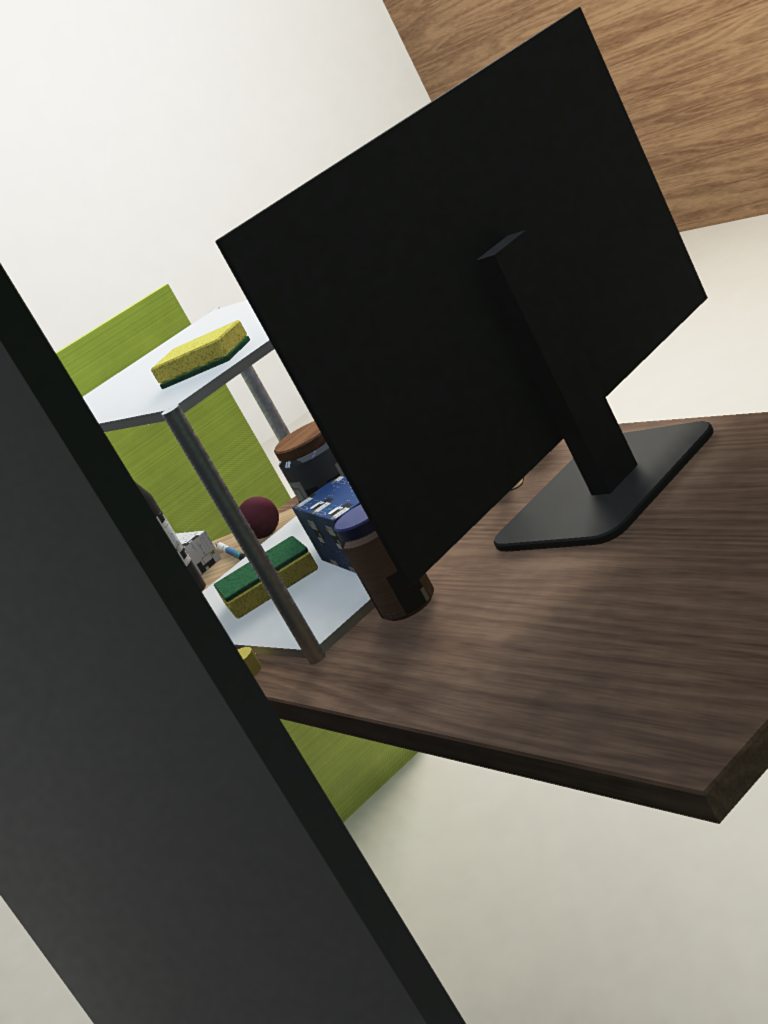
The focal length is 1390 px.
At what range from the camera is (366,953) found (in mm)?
777

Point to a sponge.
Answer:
(200, 354)

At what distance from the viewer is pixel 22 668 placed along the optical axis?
969mm

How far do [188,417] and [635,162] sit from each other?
954 mm

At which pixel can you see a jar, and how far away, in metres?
(379, 569), 1.372 metres

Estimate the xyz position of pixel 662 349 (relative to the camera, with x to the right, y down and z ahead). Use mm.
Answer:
(760, -444, 3790)

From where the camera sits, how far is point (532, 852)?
204.8 centimetres

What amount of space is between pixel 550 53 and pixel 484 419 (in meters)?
0.41

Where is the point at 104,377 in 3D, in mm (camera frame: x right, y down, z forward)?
(-432, -208, 2145)

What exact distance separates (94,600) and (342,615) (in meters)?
0.70

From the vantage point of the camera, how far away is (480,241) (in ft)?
4.40

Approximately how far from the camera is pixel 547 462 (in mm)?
1594

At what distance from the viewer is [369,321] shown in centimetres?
124.1

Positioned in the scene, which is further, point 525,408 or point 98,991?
point 98,991

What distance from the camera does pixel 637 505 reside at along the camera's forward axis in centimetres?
134.2

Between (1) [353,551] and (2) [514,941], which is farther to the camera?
(2) [514,941]

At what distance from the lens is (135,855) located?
3.459 ft

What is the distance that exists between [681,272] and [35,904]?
1.01 meters

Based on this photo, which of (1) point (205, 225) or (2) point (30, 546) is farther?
(1) point (205, 225)
